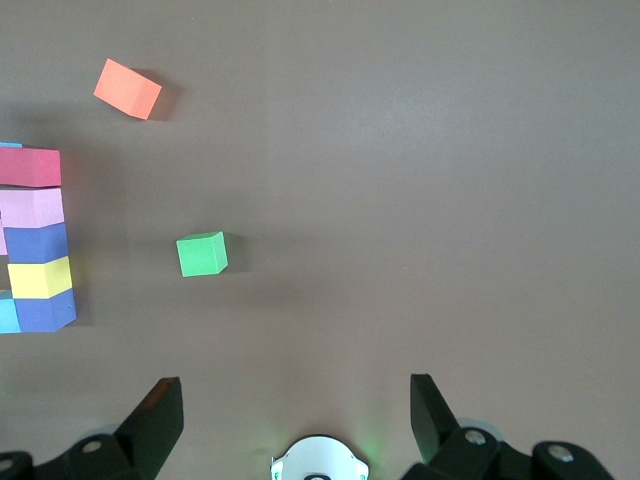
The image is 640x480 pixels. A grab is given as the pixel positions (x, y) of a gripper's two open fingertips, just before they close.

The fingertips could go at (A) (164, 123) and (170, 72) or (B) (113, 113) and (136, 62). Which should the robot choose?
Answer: B

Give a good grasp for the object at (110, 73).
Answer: [[119, 116], [140, 64]]

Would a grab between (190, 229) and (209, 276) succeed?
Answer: Yes

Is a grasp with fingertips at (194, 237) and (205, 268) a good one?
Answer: No

